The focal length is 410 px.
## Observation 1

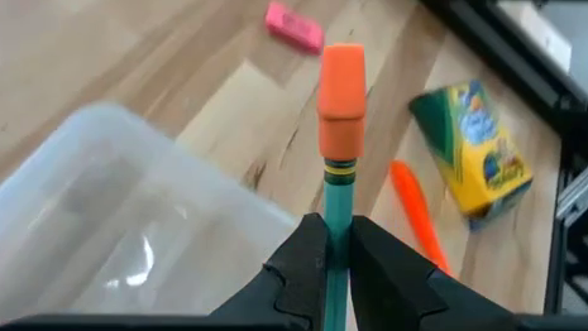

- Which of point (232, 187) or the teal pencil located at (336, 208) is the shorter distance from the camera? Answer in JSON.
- {"value": "teal pencil located at (336, 208)"}
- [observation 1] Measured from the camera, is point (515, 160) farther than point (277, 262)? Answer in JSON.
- {"value": true}
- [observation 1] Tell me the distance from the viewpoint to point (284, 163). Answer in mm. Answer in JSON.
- {"value_mm": 270}
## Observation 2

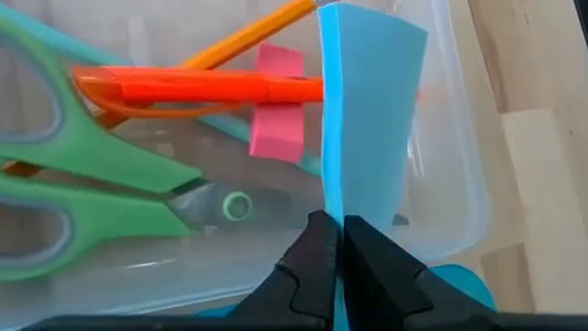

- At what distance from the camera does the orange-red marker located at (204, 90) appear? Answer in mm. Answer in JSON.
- {"value_mm": 134}
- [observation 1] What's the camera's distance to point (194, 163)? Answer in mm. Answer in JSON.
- {"value_mm": 241}
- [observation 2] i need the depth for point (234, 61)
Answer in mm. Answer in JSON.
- {"value_mm": 171}
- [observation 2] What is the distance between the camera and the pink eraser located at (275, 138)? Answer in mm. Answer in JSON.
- {"value_mm": 145}
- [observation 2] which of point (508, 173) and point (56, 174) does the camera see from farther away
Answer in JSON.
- {"value": "point (508, 173)"}
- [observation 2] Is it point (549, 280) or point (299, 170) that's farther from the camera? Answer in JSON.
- {"value": "point (549, 280)"}
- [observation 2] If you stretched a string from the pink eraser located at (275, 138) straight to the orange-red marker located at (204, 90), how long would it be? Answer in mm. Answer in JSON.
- {"value_mm": 30}
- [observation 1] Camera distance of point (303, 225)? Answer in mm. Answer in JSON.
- {"value_mm": 95}
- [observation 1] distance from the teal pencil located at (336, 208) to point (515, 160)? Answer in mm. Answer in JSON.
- {"value_mm": 311}
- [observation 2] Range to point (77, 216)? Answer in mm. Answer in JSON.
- {"value_mm": 128}
